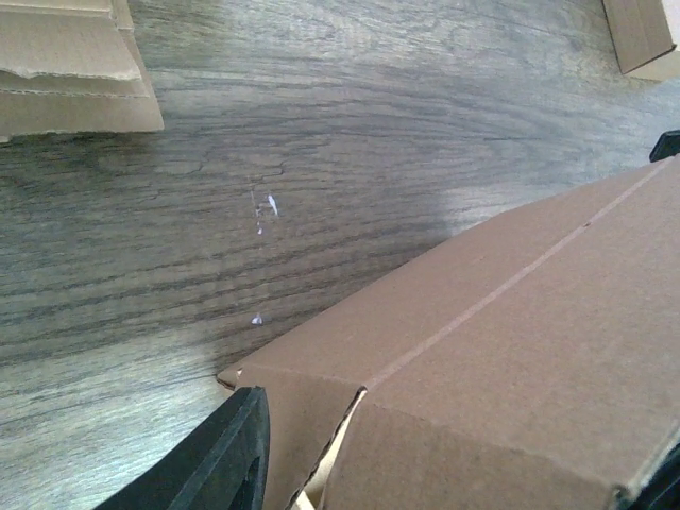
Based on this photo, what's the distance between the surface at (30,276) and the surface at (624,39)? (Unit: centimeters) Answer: 57.3
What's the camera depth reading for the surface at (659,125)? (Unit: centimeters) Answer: 48.2
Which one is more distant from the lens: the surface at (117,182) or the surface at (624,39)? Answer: surface at (624,39)
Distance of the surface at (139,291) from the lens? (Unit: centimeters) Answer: 19.2
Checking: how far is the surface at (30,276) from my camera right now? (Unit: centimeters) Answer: 17.3
